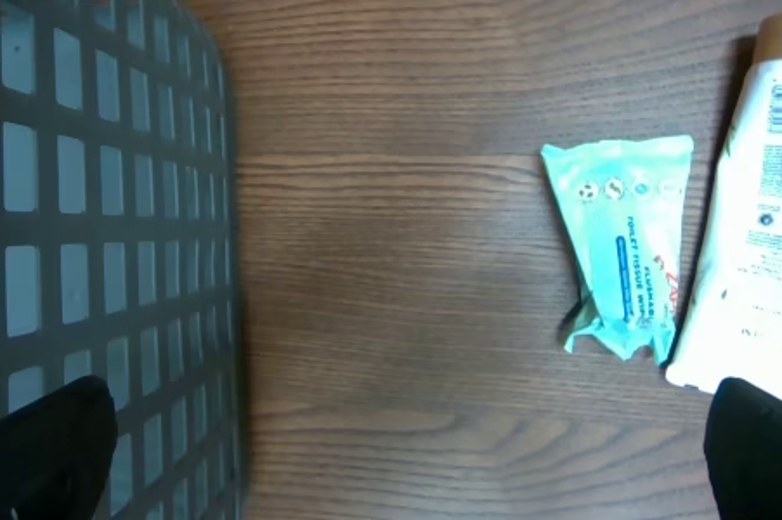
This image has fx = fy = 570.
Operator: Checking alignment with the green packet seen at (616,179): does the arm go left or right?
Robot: My answer: right.
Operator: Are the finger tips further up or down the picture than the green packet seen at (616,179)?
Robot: In the picture, the finger tips appear further down.
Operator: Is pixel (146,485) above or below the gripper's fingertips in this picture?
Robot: Pixel (146,485) appears below the gripper's fingertips in the picture.
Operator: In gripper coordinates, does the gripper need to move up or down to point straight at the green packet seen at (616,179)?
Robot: It's down.
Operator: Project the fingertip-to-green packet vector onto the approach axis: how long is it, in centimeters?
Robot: 22.0 centimetres.
